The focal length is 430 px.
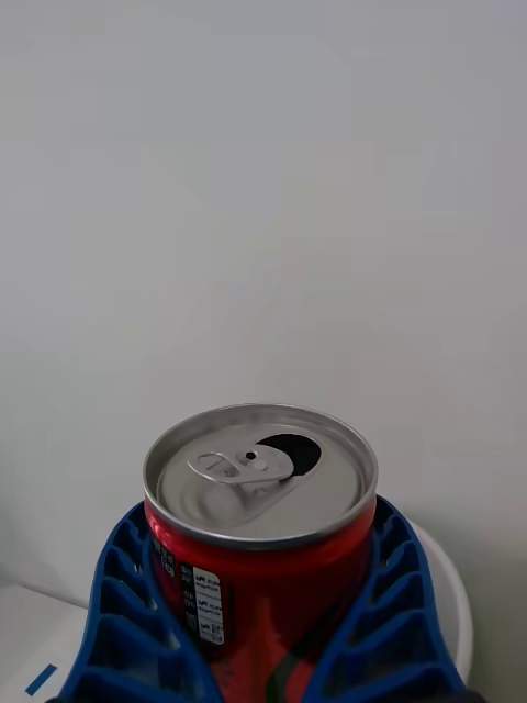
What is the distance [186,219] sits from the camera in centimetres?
31.1

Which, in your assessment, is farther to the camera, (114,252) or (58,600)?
(58,600)

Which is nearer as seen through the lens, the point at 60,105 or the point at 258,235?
the point at 258,235

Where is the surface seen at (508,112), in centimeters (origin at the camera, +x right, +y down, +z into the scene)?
(11.9, -11.6, 20.6)

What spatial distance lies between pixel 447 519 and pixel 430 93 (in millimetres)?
259

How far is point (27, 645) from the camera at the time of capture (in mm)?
469

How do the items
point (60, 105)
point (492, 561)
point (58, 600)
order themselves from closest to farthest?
point (492, 561), point (60, 105), point (58, 600)

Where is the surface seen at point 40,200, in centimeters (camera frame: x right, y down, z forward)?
(-19.4, -13.3, 37.3)

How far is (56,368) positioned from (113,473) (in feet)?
0.394

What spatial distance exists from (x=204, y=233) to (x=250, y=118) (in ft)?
0.265

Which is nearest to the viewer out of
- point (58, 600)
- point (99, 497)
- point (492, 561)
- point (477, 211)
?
point (477, 211)

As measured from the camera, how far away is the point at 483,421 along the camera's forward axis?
25.5cm

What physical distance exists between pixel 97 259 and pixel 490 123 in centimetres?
29.6

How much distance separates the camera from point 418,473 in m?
0.288

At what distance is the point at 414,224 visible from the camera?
23.9 centimetres

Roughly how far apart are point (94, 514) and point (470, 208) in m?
0.466

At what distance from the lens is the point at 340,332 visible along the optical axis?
0.280 m

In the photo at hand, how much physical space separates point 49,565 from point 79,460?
228 mm

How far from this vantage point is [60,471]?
481mm

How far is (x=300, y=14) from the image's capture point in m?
0.242

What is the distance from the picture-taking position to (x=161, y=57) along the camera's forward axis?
28.6cm

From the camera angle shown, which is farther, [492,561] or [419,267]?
[492,561]

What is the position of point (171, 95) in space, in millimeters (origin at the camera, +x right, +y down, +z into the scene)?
(-61, -175, 291)
